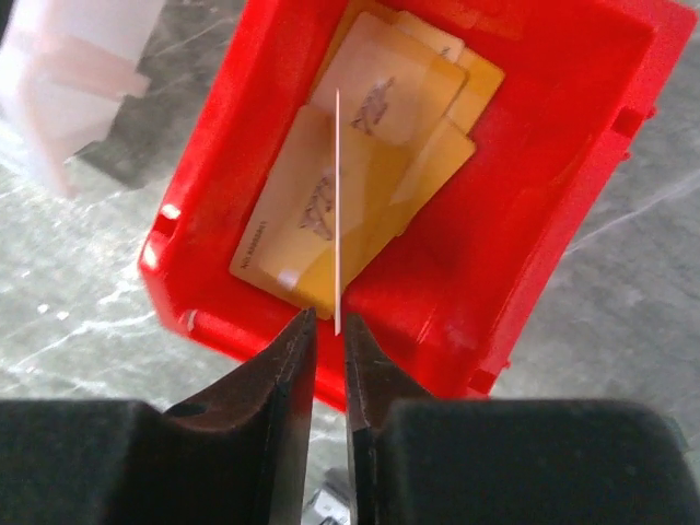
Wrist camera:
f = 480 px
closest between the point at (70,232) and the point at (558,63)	the point at (558,63)
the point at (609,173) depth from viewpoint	14 centimeters
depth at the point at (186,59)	22 centimeters
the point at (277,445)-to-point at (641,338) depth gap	15 centimeters
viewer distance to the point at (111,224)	23 centimeters
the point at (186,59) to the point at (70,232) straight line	10 centimeters
